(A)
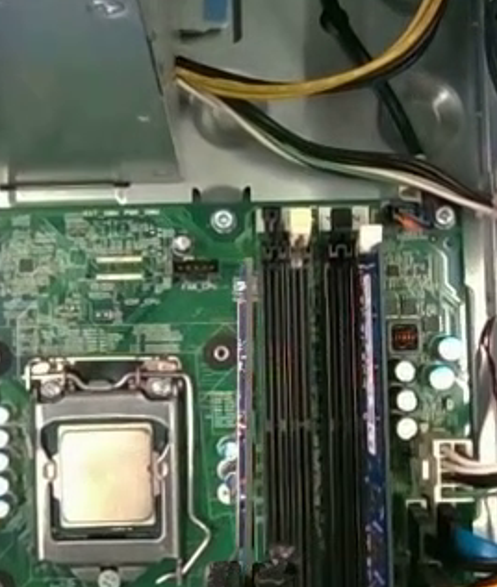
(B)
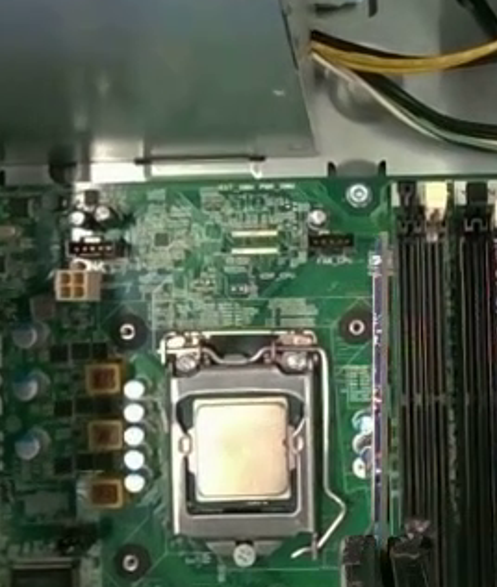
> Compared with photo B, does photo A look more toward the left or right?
right
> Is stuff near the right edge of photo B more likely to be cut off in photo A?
no
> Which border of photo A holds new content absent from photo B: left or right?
right
